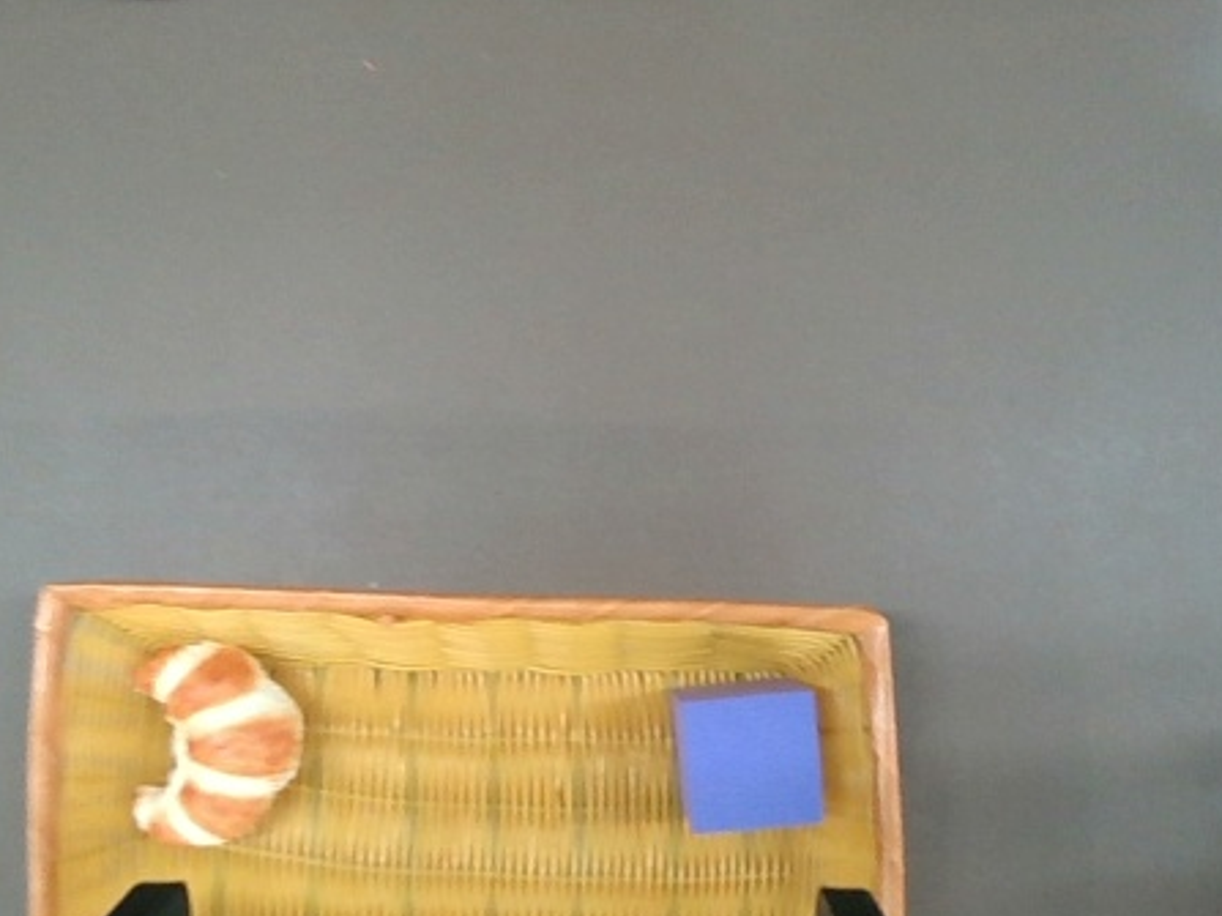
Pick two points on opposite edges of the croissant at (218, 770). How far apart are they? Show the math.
Real size: about 9.5 cm
Edges: (217, 844), (221, 644)
Apparent size = sqrt((221 - 217)^2 + (844 - 644)^2) = 200 px
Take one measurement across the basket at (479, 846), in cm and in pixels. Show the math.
Real size: about 39.8 cm
Edges: (31, 890), (900, 890)
Apparent size = 900 - 31 = 869 px
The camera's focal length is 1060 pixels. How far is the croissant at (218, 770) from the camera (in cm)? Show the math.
Depth = focal length * real size / apparent size = 1060 * 9.5 / 200 = 50.4 cm
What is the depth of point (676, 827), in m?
0.539
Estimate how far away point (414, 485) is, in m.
0.554
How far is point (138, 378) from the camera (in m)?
0.557
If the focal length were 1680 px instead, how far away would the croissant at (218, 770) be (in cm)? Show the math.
Depth = focal length * real size / apparent size = 1680 * 9.5 / 200 = 79.8 cm
